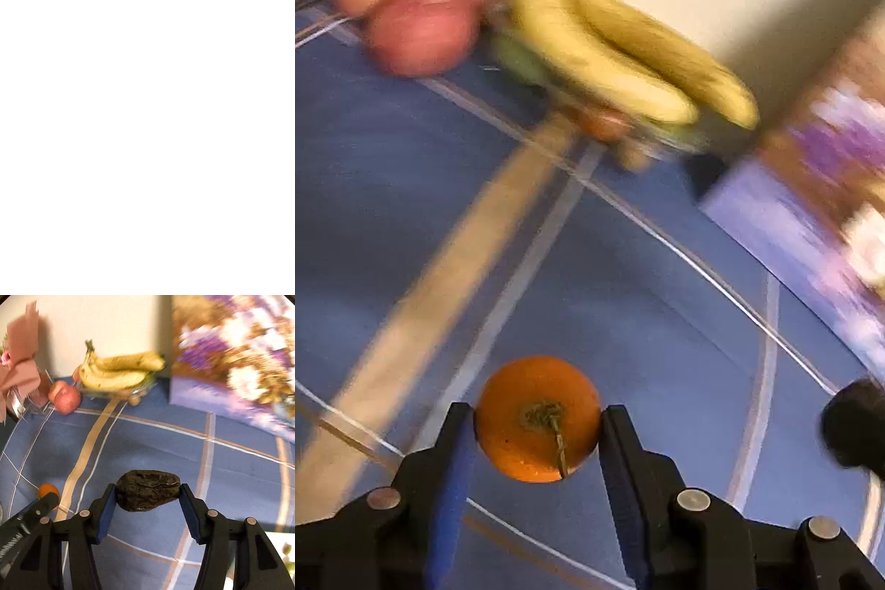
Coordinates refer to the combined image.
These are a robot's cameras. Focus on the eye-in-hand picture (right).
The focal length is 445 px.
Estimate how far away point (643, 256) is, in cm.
30.3
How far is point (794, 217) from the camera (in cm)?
31.4
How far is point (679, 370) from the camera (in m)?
0.274
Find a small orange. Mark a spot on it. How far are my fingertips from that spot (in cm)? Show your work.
Where the fingertips would meet: pixel (530, 411), depth ≈ 13.1 cm
Small orange: pixel (538, 419), depth ≈ 10.9 cm
Ahead = object depth - fingertip depth = 10.9 - 13.1 = -2.2 cm
Right of the fingertips ≈ 0.2 cm
Down from the fingertips ≈ -0.4 cm
Straight-line distance = √(ahead² + right² + down²) = √((-2.2)² + 0.2² + (-0.4)²) = 2.2 cm
